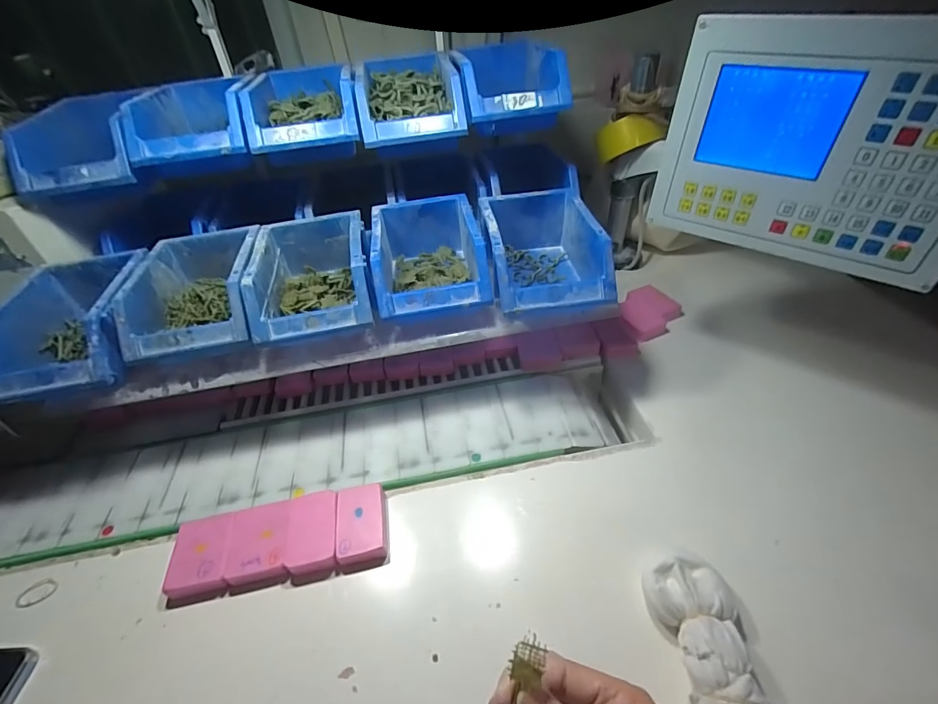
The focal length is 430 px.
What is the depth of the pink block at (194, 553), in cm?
40.8
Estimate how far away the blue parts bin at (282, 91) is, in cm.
54.9
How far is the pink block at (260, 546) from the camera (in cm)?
41.5
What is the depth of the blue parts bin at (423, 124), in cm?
55.7
